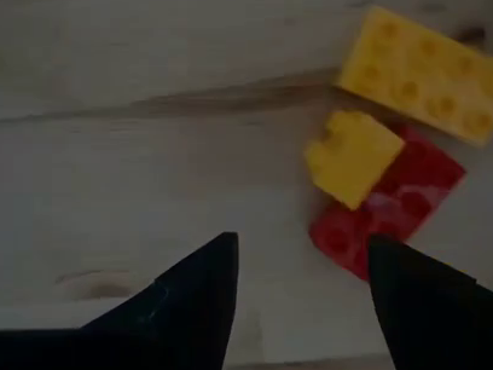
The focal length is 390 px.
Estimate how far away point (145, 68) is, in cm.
16.9
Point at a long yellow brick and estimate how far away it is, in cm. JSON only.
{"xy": [427, 75], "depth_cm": 14.9}
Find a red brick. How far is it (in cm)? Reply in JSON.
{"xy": [392, 209], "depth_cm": 16.2}
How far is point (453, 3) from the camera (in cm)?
16.2
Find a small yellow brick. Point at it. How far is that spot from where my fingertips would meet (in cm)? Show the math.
Where the fingertips would meet: pixel (307, 246), depth ≈ 10.9 cm
Small yellow brick: pixel (352, 154), depth ≈ 15.2 cm
Forward = object depth − fingertip depth = 15.2 − 10.9 = 4.3 cm
Right of the fingertips ≈ 2.2 cm
Down from the fingertips ≈ -2.8 cm
Total distance = √(forward² + right² + down²) = √(4.3² + 2.2² + (-2.8)²) = 5.6 cm
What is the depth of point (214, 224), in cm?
18.7
